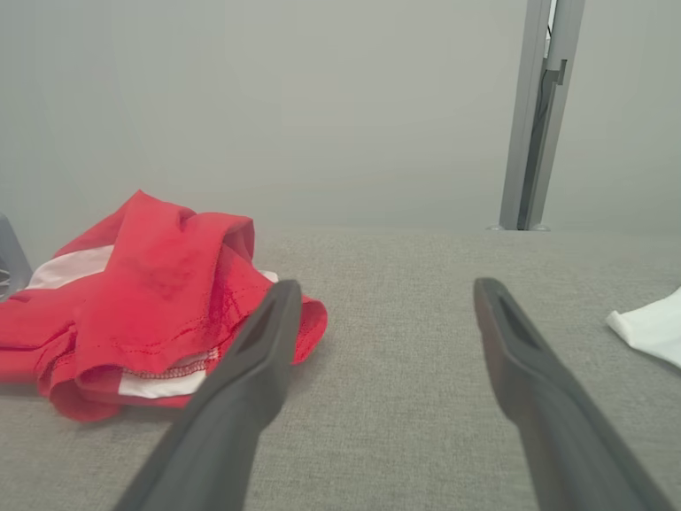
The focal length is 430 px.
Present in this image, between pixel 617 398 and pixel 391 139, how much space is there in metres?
0.54

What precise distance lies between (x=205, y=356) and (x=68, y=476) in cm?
8.5

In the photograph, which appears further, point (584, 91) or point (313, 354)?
point (584, 91)

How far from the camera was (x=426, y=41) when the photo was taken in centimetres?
60.7

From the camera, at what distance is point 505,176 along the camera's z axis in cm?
68.1

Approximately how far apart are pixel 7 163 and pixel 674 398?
105.4 cm

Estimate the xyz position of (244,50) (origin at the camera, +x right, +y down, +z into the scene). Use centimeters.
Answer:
(-14.0, -30.5, 67.1)

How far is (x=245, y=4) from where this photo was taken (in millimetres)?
639

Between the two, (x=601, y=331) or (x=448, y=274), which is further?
(x=448, y=274)

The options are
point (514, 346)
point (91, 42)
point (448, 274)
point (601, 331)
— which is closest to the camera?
point (514, 346)

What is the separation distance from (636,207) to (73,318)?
2.483 feet

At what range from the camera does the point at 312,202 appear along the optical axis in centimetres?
77.5

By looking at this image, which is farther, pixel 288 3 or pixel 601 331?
pixel 288 3

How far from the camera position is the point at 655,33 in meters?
0.54

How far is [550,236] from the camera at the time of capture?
412 millimetres

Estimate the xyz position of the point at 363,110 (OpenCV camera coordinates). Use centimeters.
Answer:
(3.6, -22.4, 67.6)

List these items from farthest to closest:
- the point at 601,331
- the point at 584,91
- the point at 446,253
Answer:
the point at 584,91, the point at 446,253, the point at 601,331

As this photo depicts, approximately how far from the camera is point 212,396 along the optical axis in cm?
7.3

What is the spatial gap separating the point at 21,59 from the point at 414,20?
633 millimetres

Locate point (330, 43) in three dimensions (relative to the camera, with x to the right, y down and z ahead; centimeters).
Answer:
(-1.3, -30.7, 63.9)

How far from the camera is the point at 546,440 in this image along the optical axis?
0.212 feet

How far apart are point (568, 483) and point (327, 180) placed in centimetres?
71.1

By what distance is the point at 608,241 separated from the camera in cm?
39.6
